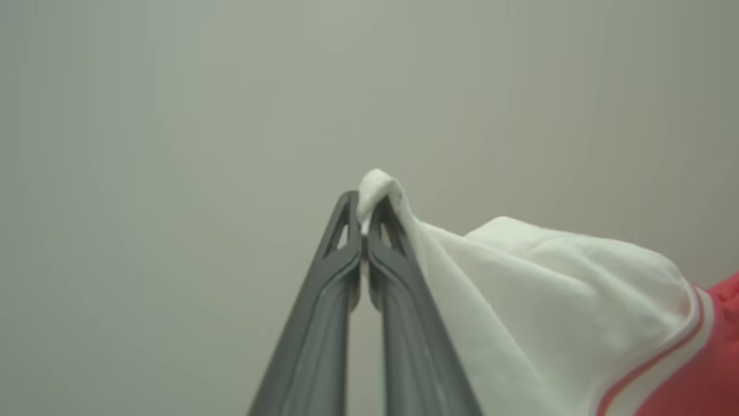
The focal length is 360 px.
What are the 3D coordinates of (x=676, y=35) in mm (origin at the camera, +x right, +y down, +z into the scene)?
(352, -197, 403)

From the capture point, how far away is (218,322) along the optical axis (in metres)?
0.316

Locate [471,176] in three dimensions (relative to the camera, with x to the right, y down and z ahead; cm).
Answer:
(10.9, -3.4, 39.0)

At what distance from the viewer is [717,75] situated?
416 mm

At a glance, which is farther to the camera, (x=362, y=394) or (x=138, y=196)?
(x=362, y=394)

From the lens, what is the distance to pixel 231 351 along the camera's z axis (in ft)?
1.034

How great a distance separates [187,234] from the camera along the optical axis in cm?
30.4

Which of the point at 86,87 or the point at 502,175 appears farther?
the point at 502,175

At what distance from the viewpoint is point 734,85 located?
1.383ft

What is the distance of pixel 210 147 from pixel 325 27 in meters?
0.172

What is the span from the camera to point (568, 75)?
0.395 m

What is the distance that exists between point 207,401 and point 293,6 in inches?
14.98

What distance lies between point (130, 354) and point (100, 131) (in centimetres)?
20.0

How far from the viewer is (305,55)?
35.5 centimetres

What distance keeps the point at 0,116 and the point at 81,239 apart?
113 mm

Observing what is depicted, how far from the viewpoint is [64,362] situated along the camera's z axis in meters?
0.345

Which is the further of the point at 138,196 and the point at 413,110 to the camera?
the point at 413,110
